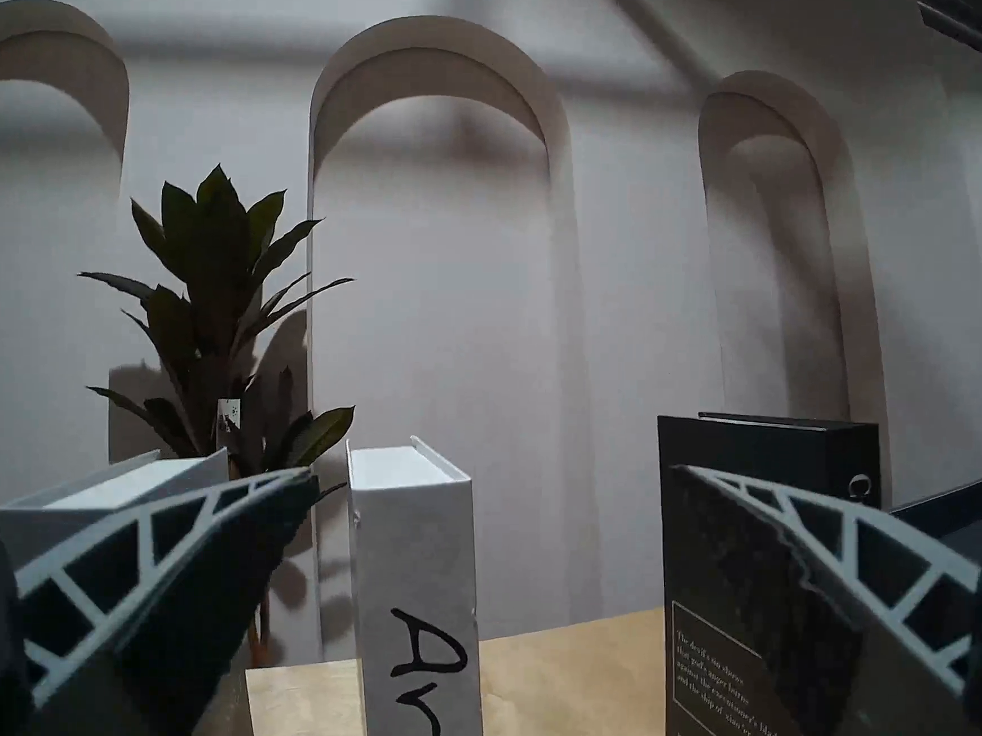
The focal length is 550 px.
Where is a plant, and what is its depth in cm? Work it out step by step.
Position in the image: (220, 245)
Edge pixels: (207, 177), (230, 457)
Apparent span = sqrt((230 - 207)^2 + (457 - 177)^2) = 281 px
True span ≈ 61.1 cm
Distance = focal length * true span / apparent span = 550 * 61.1 / 281 = 119.6 cm
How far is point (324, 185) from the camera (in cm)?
167.9
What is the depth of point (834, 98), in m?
2.130
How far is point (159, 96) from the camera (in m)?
1.380
